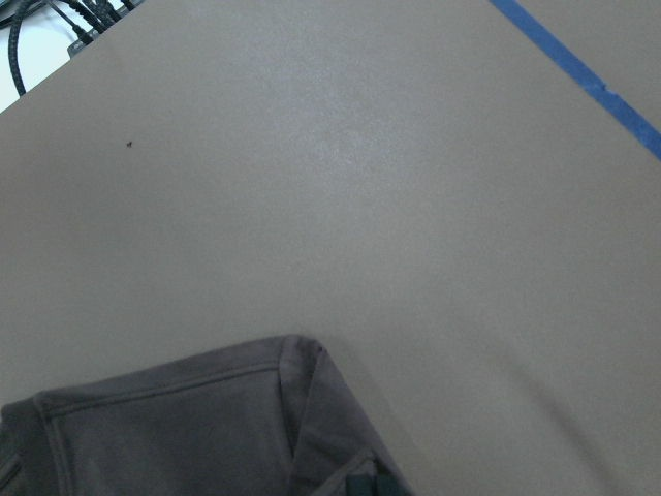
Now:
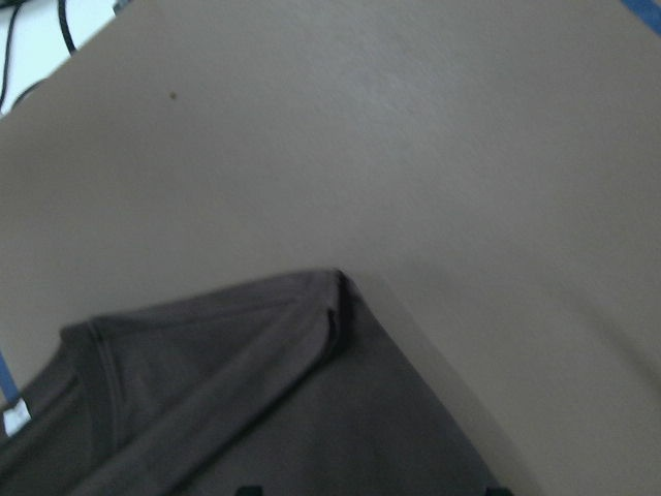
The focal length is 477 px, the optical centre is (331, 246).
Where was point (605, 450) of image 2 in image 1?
out of view
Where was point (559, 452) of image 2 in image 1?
out of view
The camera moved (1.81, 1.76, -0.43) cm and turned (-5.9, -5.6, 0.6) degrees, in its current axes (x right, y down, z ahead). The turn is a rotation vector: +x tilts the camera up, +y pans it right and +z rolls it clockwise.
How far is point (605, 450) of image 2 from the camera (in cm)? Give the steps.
Match in image 1: out of view, so can't triangulate
Depth ≈ 21.2 cm
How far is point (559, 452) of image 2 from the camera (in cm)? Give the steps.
Match in image 1: out of view, so can't triangulate
Depth ≈ 21.7 cm
